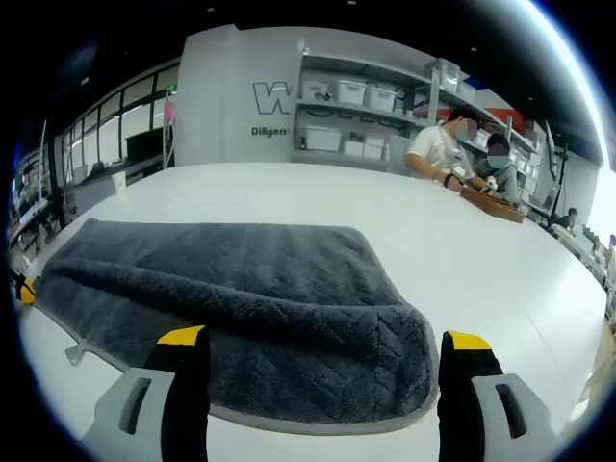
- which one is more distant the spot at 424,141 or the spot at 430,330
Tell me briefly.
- The spot at 424,141 is deeper.
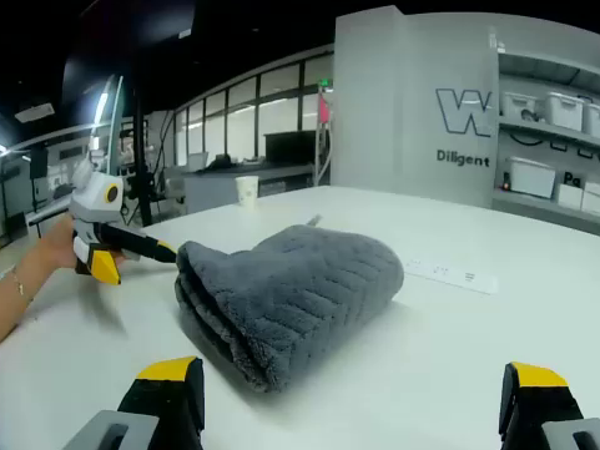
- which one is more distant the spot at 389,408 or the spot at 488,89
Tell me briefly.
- The spot at 488,89 is deeper.
